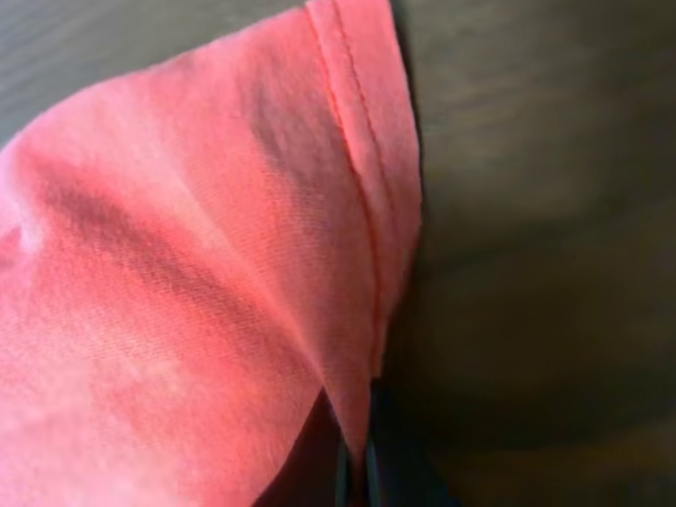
Give me the side offset to the orange-red fabric seen at <165, 296>, measured from the fingertips. Report lengths in inches. Reply in plain English. -> For the orange-red fabric seen at <165, 296>: 1.8 inches left.
Along the direction of approach, how far does the orange-red fabric seen at <165, 296> lie ahead of the tips? Report lengths in inches. Reply in plain English. -> Around 0.9 inches to go.
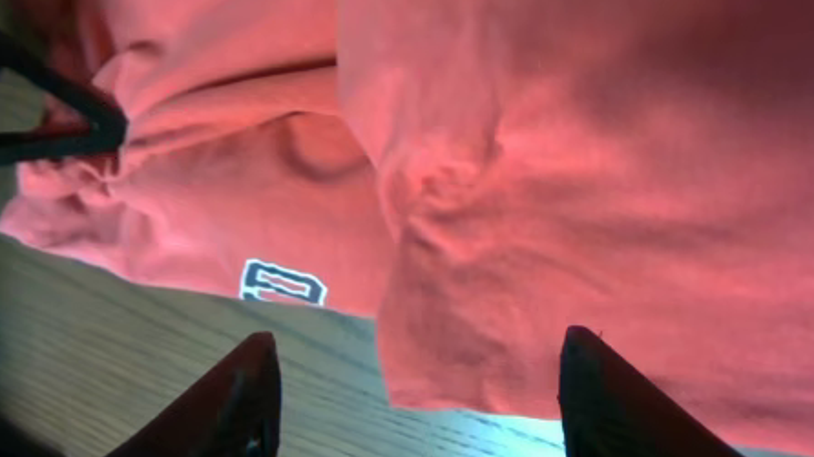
Give me the side offset to the cloth seen at <637, 4>, measured from the fingertips. Report lengths in inches. Reply in plain English. -> For the cloth seen at <637, 4>: 2.5 inches right.
Along the direction of approach, how far does the cloth seen at <637, 4> lie ahead of the tips? Report lengths in inches. Reply in plain English. -> Around 4.1 inches to go.
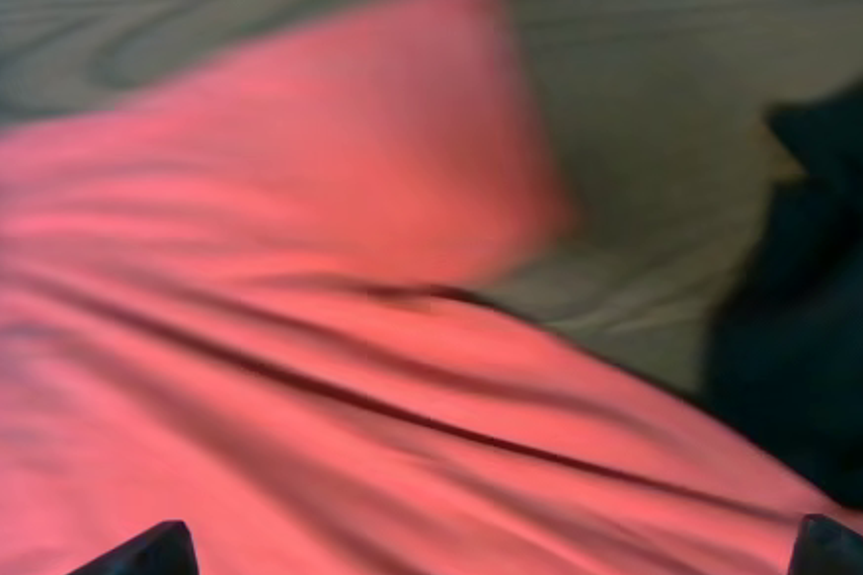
Give me the side offset to the orange-red fabric seen at <184, 350>, measured from the fingertips. Report lengths in inches. Reply in plain English. -> For the orange-red fabric seen at <184, 350>: 7.4 inches left.
Along the direction of approach, how far does the orange-red fabric seen at <184, 350> lie ahead of the tips? Report lengths in inches. Reply in plain English. -> Around 10.9 inches to go.
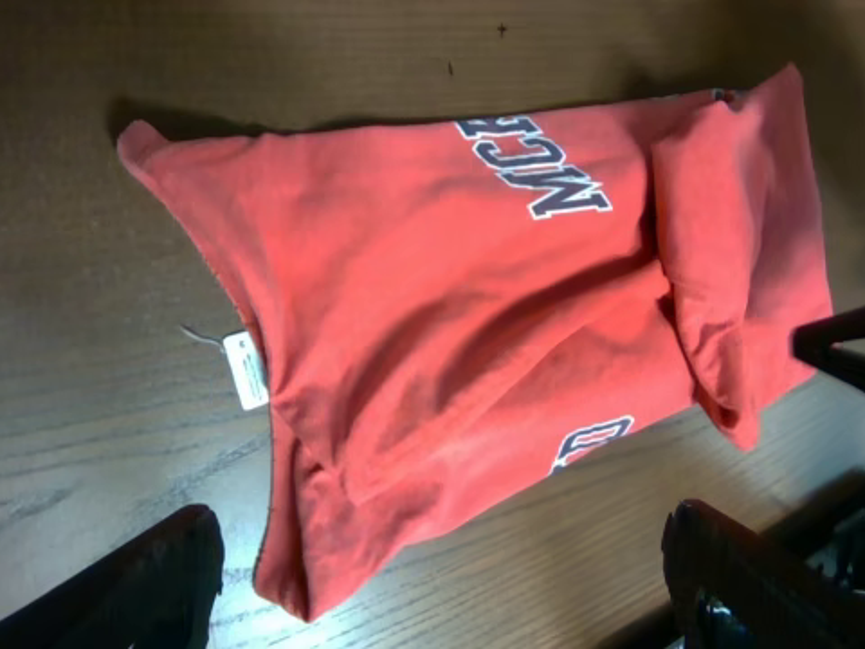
Give me the side offset to the cloth seen at <518, 280>, measured from the fingertips. Report lengths in inches. Reply in plain English. -> For the cloth seen at <518, 280>: 1.4 inches right.
Along the direction of approach, how far does the cloth seen at <518, 280> lie ahead of the tips? Report lengths in inches. Reply in plain English. -> Around 7.7 inches to go.
